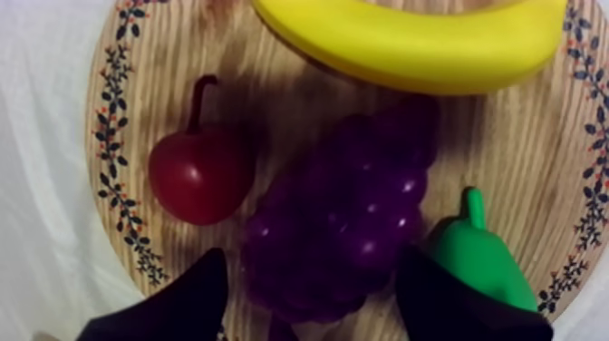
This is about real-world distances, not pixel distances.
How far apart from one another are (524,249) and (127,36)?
26.1 centimetres

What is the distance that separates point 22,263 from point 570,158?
18.41 inches

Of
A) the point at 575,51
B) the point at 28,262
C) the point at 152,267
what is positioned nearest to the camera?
the point at 575,51

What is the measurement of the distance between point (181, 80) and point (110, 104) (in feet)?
0.173

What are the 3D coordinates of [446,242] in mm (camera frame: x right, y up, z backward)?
(70, -34, -161)

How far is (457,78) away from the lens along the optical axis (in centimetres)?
13.5

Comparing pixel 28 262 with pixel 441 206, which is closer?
pixel 441 206

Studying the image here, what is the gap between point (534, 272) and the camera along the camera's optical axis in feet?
0.553

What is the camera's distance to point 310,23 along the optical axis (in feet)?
0.454

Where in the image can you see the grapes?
(349, 218)

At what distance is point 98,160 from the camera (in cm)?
19.9

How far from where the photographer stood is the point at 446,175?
0.171 meters

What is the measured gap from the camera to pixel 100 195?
0.206 metres

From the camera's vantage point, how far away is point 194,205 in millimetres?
151

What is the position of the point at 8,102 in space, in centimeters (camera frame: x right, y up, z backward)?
(-25.7, 6.3, -22.0)

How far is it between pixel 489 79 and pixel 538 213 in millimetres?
86

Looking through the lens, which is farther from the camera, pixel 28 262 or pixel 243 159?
pixel 28 262

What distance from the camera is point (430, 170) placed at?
0.172 meters
